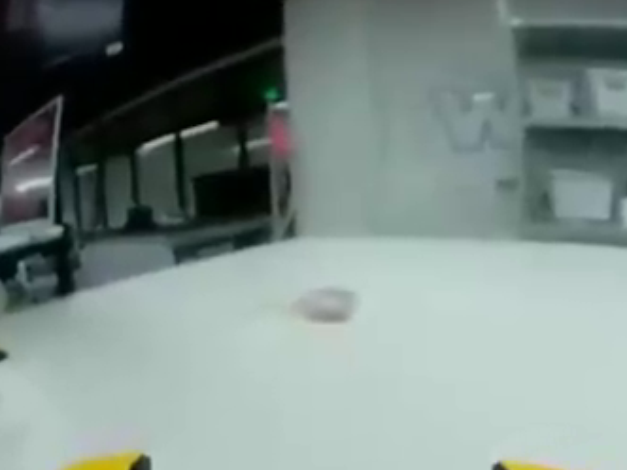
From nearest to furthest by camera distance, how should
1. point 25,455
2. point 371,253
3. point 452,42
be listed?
point 25,455 → point 371,253 → point 452,42

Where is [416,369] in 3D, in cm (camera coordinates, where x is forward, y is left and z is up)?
(31.1, -8.6, -11.0)

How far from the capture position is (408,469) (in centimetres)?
18.5

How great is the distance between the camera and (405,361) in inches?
12.92

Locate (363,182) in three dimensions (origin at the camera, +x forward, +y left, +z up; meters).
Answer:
(3.075, -0.387, 0.413)

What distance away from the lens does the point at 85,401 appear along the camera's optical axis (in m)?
0.27

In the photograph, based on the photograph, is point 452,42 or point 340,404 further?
point 452,42

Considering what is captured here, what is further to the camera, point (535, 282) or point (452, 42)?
point (452, 42)

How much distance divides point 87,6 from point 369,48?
2.78m

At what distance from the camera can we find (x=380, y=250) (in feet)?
3.33

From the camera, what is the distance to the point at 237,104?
12.690 feet

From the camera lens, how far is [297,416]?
251mm

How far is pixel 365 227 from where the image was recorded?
3105 mm

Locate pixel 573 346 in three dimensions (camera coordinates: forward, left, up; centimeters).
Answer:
(31.3, -24.9, -10.0)

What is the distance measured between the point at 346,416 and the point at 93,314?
462 mm

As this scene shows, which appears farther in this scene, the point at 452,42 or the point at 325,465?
the point at 452,42

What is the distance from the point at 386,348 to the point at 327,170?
2875mm

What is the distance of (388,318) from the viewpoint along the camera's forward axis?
1.484ft

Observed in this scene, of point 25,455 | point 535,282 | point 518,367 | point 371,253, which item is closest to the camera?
point 25,455

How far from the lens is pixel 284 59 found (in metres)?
3.58

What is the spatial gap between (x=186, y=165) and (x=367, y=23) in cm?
238.2

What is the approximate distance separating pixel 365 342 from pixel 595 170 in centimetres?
299.3

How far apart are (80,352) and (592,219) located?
108.88 inches
